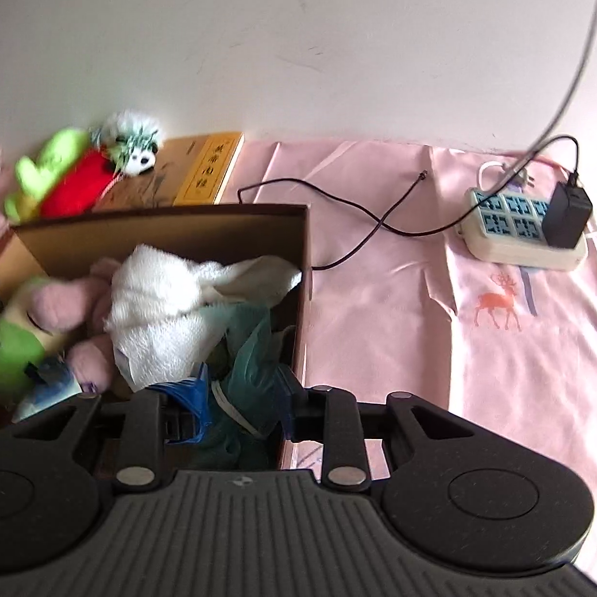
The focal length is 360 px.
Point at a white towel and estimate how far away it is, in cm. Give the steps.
Location: (173, 305)
Edge pixels: (147, 246), (222, 338)
Apparent span = √((222 - 147)² + (338 - 246)²) = 119 px
Real span ≈ 8.6 cm
Depth = focal length · real span / apparent span = 360 · 8.6 / 119 = 26.0 cm
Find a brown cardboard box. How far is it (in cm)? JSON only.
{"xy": [226, 234], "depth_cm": 30.6}
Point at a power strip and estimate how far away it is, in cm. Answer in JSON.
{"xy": [503, 231], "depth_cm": 31.2}
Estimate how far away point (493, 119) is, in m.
0.403
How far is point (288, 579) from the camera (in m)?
0.035
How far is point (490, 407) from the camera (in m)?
0.245
